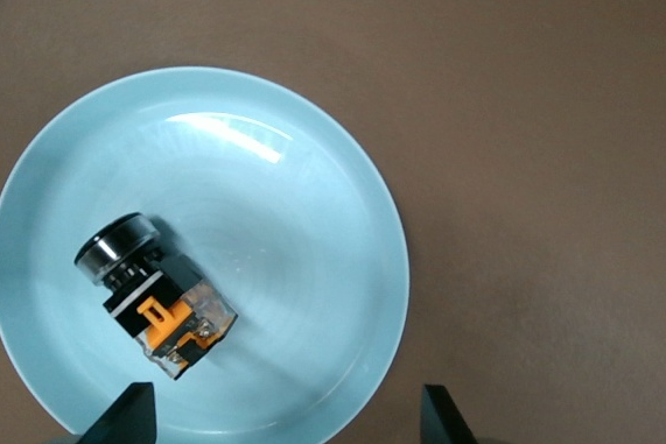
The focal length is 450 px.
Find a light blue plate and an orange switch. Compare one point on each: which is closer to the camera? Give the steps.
Light blue plate: at (288, 185), depth ≈ 20.7 cm
Orange switch: at (156, 296), depth ≈ 18.3 cm
Depths: 18.3 < 20.7
Answer: orange switch
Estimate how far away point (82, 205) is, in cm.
20.9
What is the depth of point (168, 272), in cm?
18.5
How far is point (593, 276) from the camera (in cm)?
21.6
